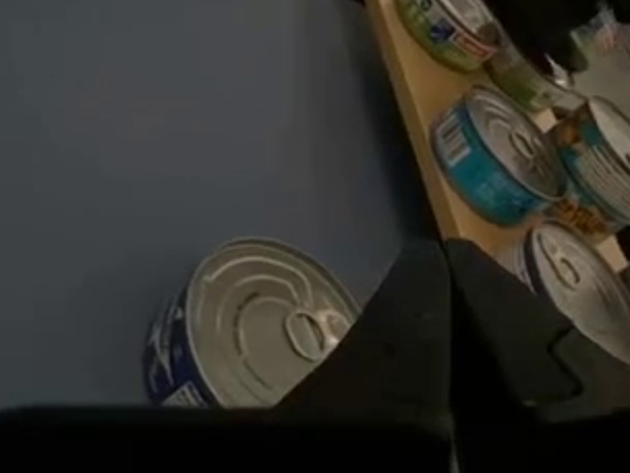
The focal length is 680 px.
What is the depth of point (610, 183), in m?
0.419
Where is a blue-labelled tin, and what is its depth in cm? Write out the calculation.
Location: (496, 156)
Edges: (452, 106), (539, 209)
Span in the image = √((539 − 452)² + (209 − 106)²) = 135 px
Real span ≈ 7.6 cm
Distance = focal length × real span ÷ span in the image = 680 × 7.6 ÷ 135 = 38.3 cm
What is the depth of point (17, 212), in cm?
24.6
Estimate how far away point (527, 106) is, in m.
0.538
